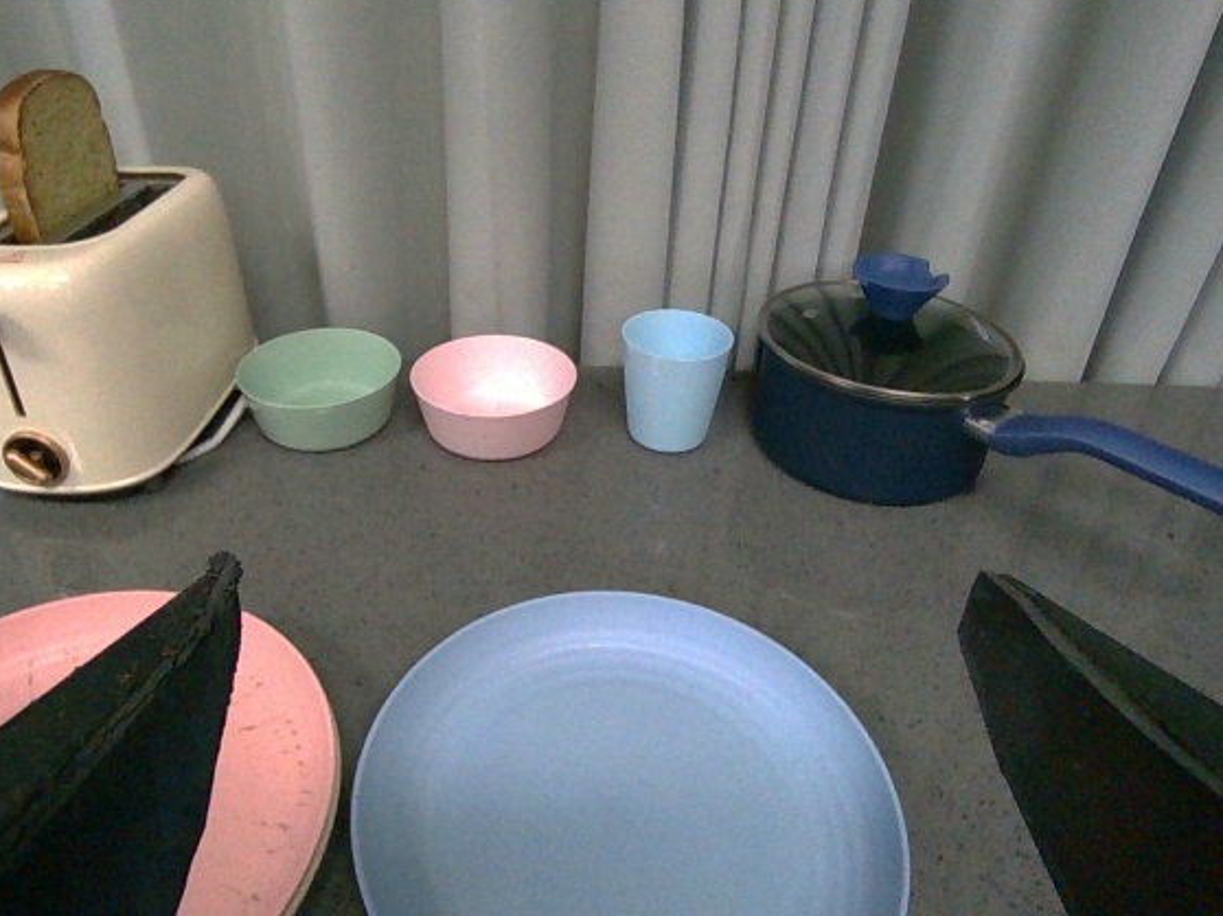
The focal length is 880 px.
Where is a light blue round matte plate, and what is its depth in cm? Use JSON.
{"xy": [597, 752], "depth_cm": 40.1}
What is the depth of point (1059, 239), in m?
0.660
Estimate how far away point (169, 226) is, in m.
0.572
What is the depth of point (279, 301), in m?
0.746
